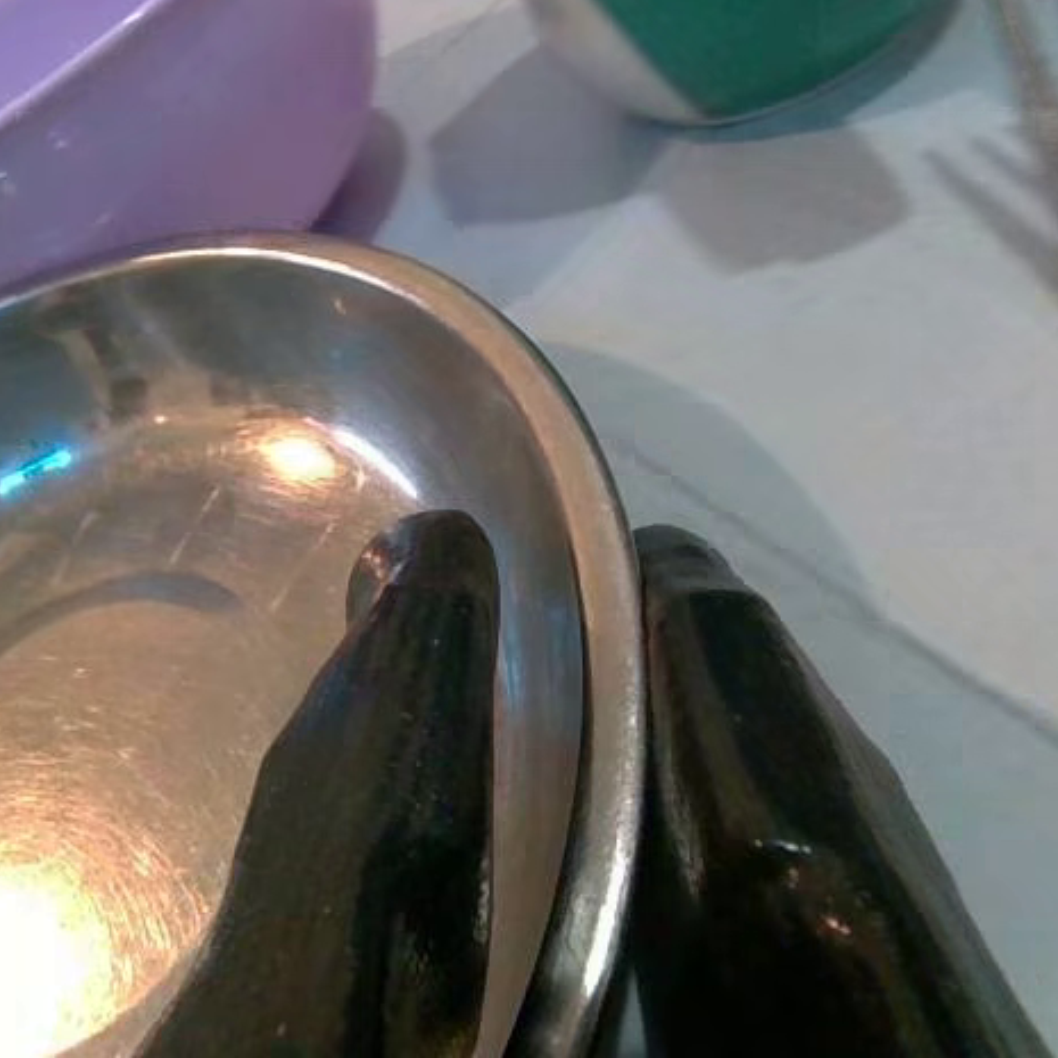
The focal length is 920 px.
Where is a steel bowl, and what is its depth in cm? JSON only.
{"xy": [39, 551], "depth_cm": 16.8}
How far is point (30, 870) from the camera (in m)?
0.127
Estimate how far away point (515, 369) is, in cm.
10.5
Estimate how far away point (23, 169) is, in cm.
15.3
